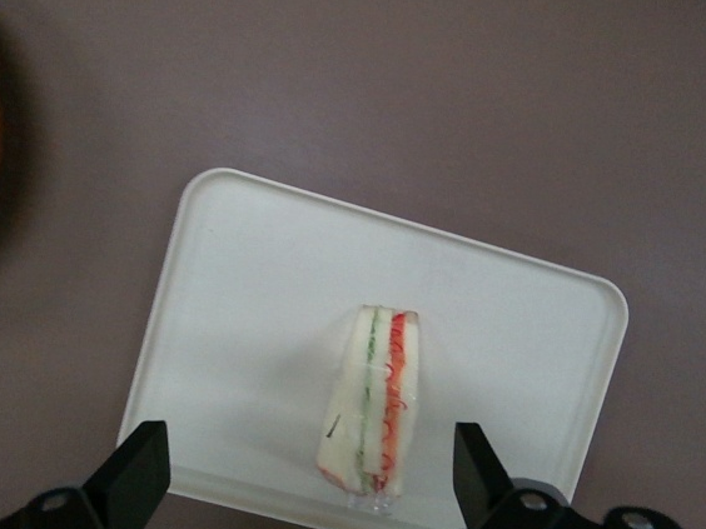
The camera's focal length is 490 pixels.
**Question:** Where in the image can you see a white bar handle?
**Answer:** I'd need a view that shows the white bar handle, and this one doesn't.

